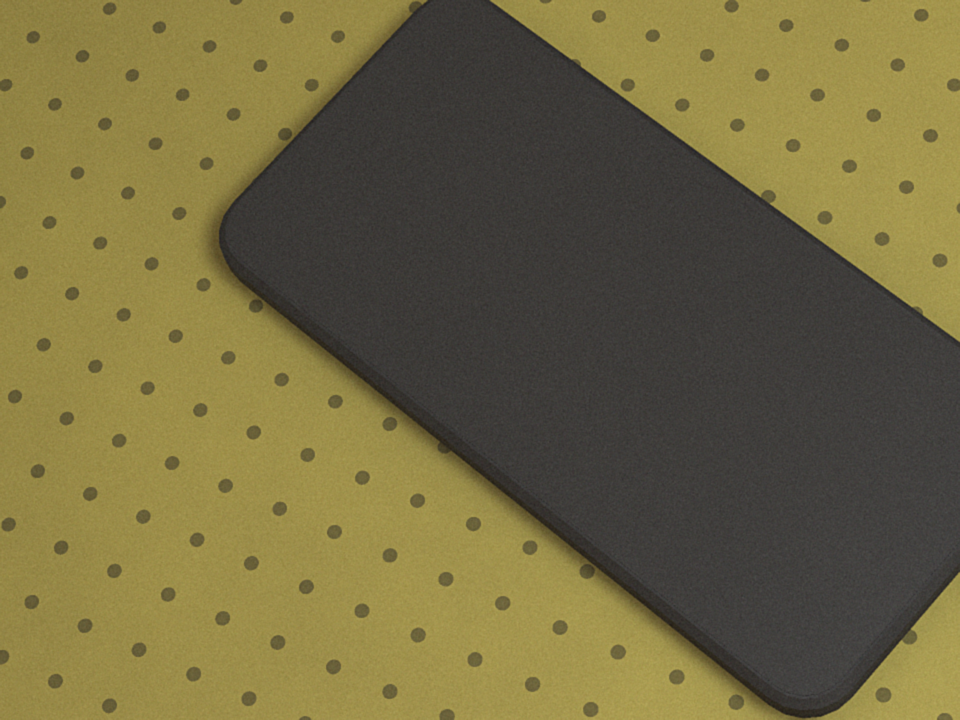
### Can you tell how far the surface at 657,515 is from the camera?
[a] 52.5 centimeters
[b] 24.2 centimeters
a

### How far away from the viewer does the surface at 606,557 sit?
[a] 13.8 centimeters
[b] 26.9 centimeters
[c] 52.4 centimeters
c

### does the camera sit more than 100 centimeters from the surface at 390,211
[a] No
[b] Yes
a

